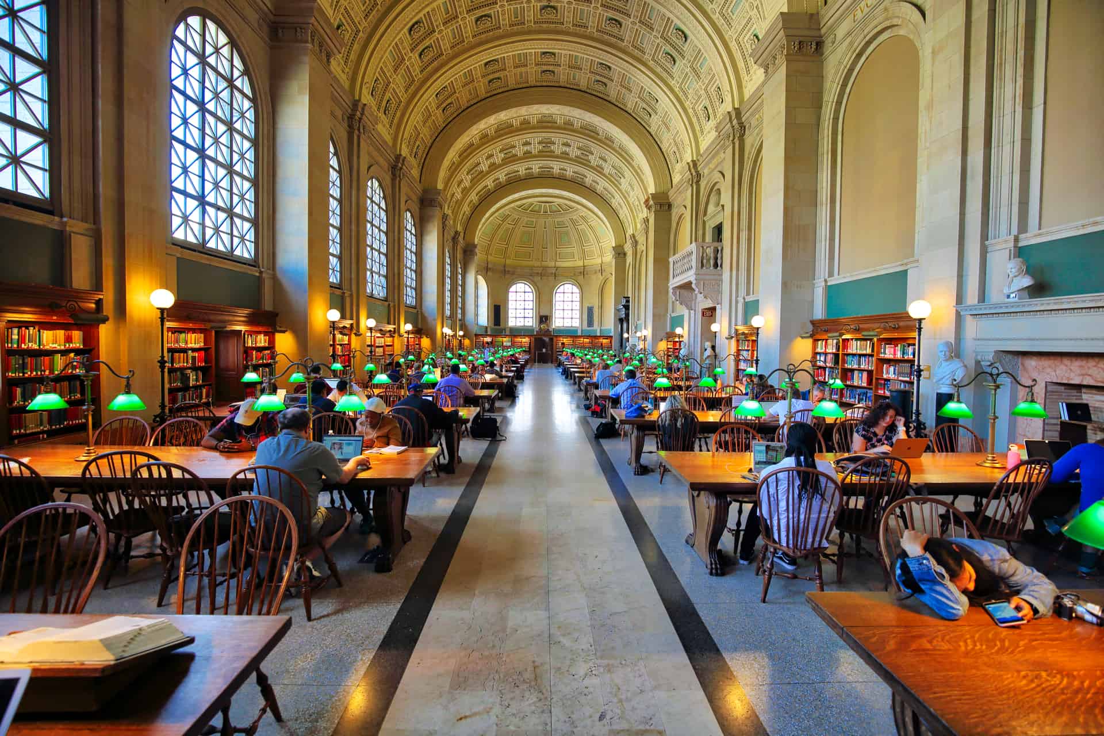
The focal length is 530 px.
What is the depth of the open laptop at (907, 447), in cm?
465.2
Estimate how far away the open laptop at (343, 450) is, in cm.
433.2
